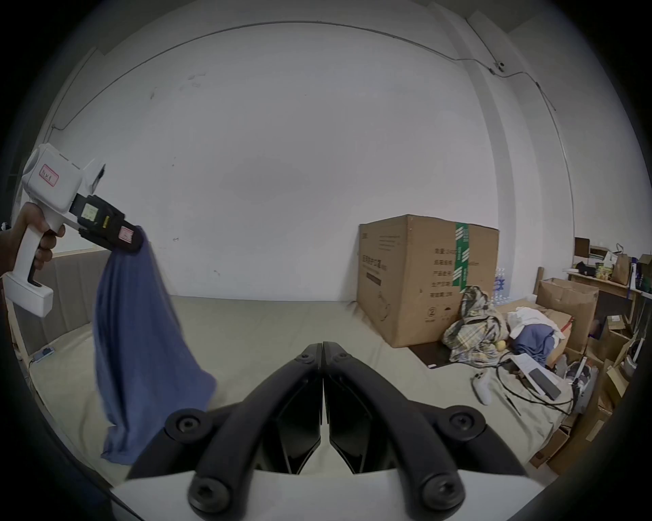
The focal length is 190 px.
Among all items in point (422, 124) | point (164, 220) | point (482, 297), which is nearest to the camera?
point (482, 297)

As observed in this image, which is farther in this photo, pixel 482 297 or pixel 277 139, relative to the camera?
pixel 277 139

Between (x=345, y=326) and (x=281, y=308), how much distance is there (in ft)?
1.303

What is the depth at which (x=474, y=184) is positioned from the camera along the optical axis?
1268 millimetres

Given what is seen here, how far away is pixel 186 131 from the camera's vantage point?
0.978 meters

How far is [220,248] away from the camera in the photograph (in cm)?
113.0

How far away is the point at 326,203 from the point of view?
117.2 cm

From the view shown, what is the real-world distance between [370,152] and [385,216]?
456mm

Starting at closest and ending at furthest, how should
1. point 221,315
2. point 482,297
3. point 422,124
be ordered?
point 482,297, point 221,315, point 422,124

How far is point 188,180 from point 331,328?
1.324 meters

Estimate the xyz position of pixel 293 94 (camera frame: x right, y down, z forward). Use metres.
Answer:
(-0.233, -1.205, 1.039)

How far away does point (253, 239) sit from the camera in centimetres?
114.9

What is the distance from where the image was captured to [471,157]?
123.1 centimetres

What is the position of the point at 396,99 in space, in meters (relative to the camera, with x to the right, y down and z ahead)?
(0.559, -1.285, 1.106)

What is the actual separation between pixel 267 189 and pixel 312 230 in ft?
1.271

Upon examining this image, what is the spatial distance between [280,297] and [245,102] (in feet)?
4.695

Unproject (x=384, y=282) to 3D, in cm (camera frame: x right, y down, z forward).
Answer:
(25.3, 9.1, 81.5)

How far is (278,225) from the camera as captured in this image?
1157mm

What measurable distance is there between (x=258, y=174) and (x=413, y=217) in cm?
96.2

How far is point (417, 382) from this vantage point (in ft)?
1.493

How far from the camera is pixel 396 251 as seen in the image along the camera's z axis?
0.700 meters

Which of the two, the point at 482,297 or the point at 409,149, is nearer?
the point at 482,297

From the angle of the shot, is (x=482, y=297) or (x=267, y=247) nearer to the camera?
(x=482, y=297)
